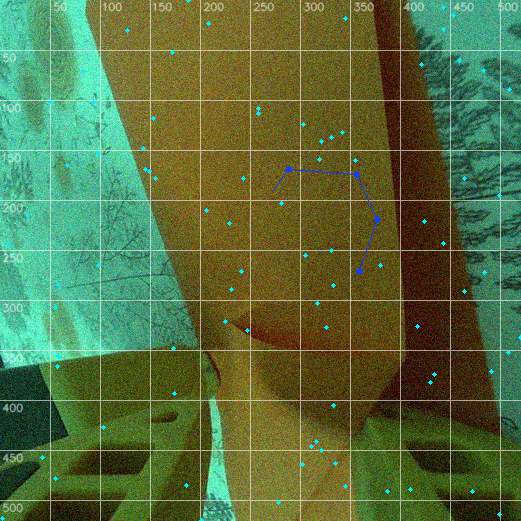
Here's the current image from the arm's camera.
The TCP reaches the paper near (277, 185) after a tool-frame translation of 0 centimetres left, 4 centimetres up and 2 centimetres forward.
